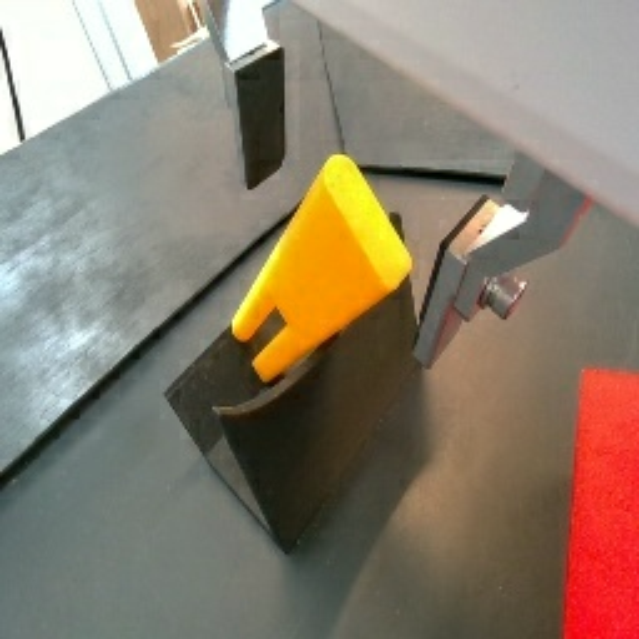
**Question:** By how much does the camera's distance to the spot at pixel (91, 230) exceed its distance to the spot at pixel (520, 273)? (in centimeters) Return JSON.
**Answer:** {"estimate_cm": 10.5}

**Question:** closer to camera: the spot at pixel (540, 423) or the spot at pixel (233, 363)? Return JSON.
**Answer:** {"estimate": "spot at pixel (540, 423)"}

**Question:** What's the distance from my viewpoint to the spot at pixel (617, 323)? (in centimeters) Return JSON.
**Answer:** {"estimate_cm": 21.2}

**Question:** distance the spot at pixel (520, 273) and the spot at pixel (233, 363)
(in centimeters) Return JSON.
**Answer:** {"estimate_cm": 19.8}

